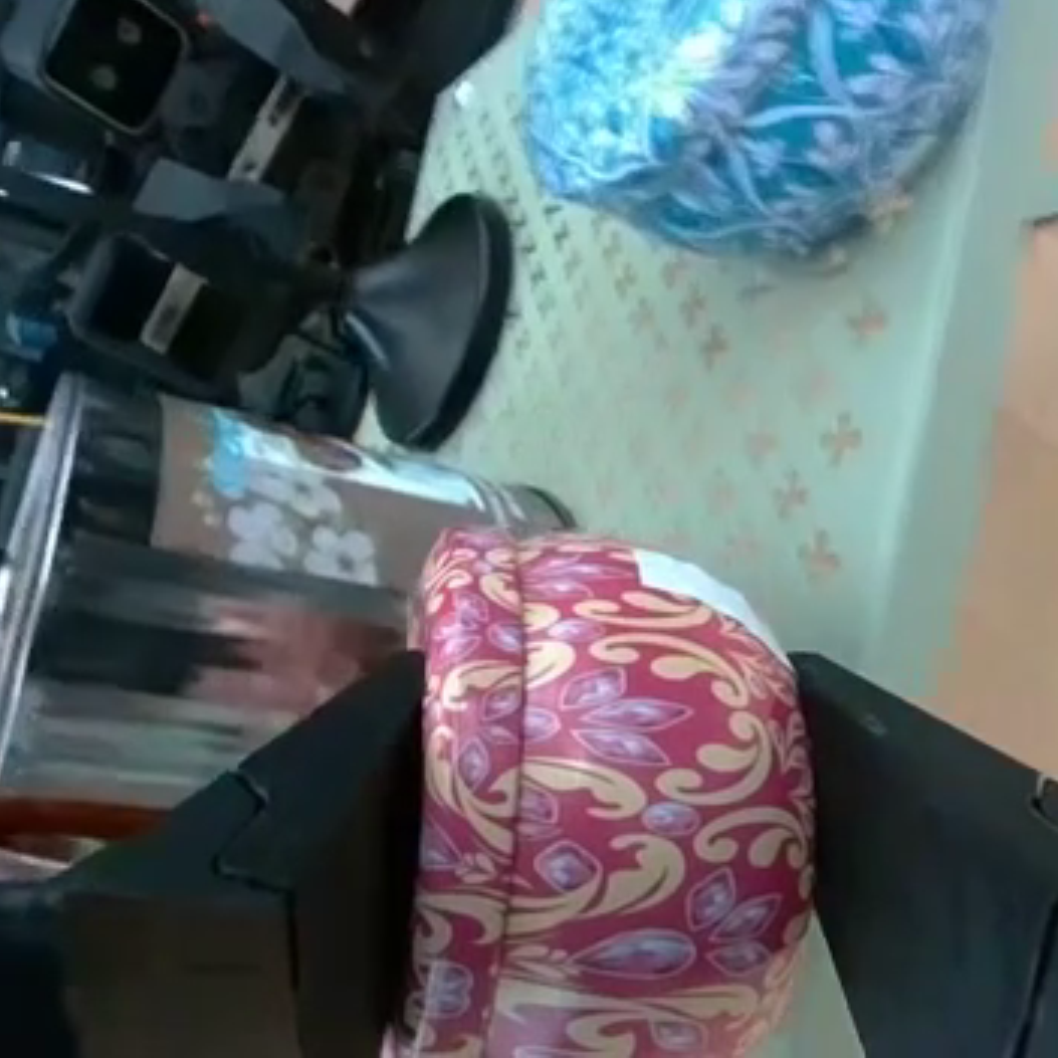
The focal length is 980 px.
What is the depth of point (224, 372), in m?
0.374
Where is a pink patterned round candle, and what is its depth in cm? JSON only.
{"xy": [613, 863], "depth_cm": 8.2}
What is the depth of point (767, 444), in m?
0.140
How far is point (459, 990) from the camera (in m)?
0.083
